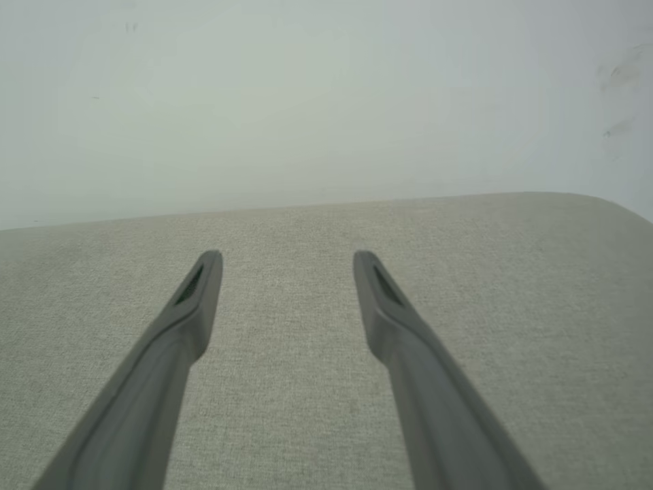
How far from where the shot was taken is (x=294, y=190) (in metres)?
0.618

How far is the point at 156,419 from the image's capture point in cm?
5.9

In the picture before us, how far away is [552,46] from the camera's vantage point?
504 millimetres

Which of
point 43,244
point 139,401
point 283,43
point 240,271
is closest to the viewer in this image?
point 139,401

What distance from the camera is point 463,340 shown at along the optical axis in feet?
0.831

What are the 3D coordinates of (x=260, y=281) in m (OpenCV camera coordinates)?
(-0.064, 0.035, 0.312)

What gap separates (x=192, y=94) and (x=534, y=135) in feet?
1.854

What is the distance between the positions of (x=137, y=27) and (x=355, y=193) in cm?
44.7

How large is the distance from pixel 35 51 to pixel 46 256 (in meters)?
0.374

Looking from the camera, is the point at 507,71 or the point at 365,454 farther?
the point at 507,71

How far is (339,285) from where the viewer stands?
30.5 centimetres

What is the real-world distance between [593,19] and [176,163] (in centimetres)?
68.1

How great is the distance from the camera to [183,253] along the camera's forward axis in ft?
1.191

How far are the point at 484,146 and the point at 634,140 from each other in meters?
0.243

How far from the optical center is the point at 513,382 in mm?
227

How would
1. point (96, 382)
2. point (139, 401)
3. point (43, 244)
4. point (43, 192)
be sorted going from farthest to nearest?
1. point (43, 192)
2. point (43, 244)
3. point (96, 382)
4. point (139, 401)

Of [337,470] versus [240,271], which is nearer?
[337,470]

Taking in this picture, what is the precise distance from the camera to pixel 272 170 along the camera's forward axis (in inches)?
23.46

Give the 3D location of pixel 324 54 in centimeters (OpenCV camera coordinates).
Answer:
(-0.3, -28.9, 49.9)

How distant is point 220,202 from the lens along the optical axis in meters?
0.629

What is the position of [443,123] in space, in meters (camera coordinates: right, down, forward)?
(0.187, -0.197, 0.560)

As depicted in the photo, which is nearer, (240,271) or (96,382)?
(96,382)

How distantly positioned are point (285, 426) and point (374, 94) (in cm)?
49.0
